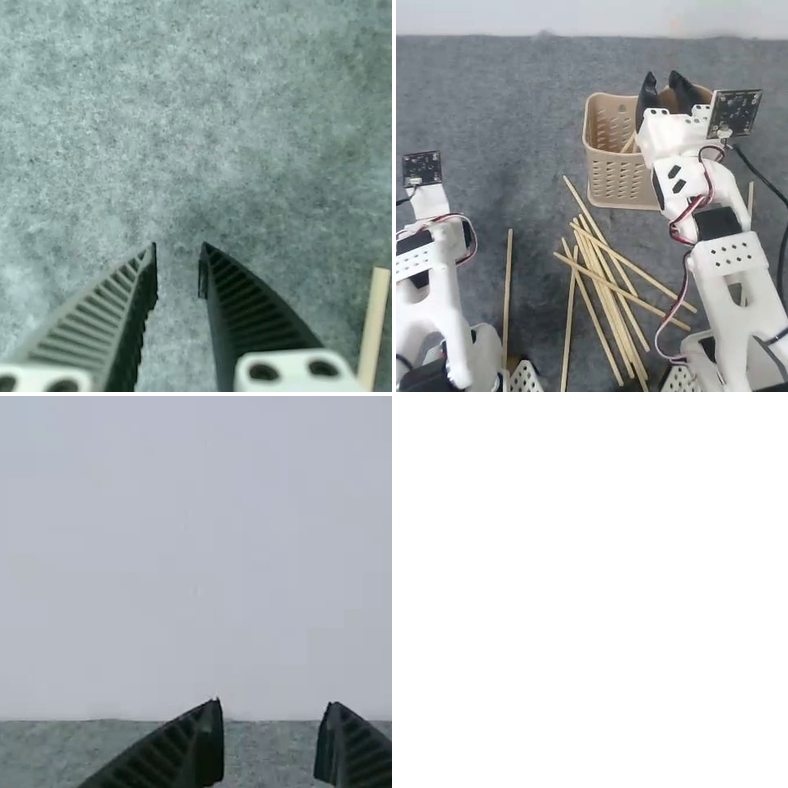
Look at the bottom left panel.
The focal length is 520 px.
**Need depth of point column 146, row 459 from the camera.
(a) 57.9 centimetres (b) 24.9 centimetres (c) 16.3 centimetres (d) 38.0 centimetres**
(d) 38.0 centimetres

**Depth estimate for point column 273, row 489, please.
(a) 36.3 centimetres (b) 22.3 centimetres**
(a) 36.3 centimetres

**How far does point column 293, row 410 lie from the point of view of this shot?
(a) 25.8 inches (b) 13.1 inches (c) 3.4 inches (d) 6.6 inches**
(b) 13.1 inches

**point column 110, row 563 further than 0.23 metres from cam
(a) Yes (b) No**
(a) Yes

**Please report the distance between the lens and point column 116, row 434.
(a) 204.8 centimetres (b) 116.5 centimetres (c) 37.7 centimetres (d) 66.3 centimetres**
(c) 37.7 centimetres

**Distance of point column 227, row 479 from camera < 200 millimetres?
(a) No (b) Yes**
(a) No

